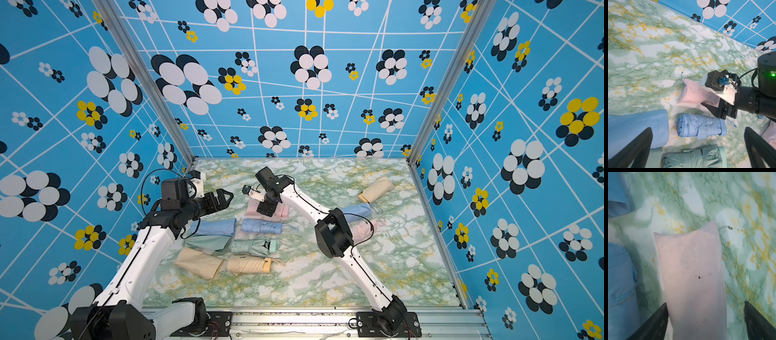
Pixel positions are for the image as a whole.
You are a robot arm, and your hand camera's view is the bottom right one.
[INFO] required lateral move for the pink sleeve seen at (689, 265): left
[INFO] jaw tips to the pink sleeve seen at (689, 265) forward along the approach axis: 0.6 centimeters
